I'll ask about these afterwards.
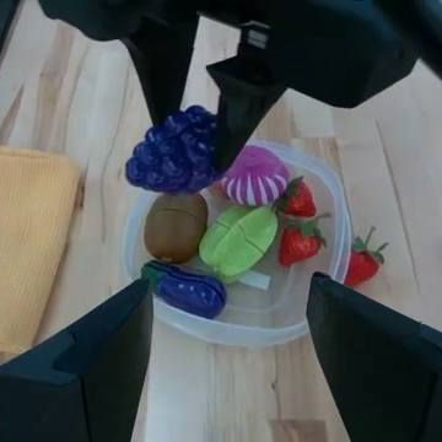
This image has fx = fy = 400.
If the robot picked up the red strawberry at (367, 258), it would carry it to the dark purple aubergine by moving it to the left in the frame.
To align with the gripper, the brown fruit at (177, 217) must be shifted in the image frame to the right.
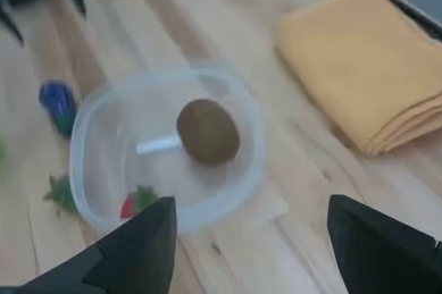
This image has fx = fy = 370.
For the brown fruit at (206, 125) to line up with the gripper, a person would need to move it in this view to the right.
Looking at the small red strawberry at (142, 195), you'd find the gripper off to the right in this shot.
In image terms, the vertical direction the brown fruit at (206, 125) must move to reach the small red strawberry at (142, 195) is down.
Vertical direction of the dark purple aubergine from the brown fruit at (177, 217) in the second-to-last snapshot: down
